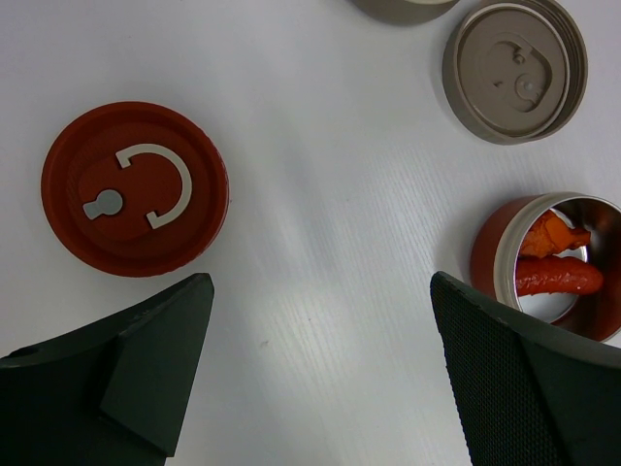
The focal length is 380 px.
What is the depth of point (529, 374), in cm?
7.8
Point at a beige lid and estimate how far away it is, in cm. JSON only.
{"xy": [514, 72], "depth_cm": 30.4}
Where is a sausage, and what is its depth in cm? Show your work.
Position in the image: (553, 274)
Endpoints: (559, 257), (559, 291)
Apparent span = 291 - 257 = 34 px
Real span ≈ 2.5 cm
Depth = focal length · real span / apparent span = 380 · 2.5 / 34 = 27.9 cm
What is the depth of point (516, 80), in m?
0.30
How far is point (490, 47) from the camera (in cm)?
29.6
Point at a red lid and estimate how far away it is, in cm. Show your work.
Position in the image: (134, 182)
Endpoints: (42, 189), (227, 189)
Apparent span = 227 - 42 = 185 px
Real span ≈ 11.4 cm
Depth = focal length · real span / apparent span = 380 · 11.4 / 185 = 23.4 cm
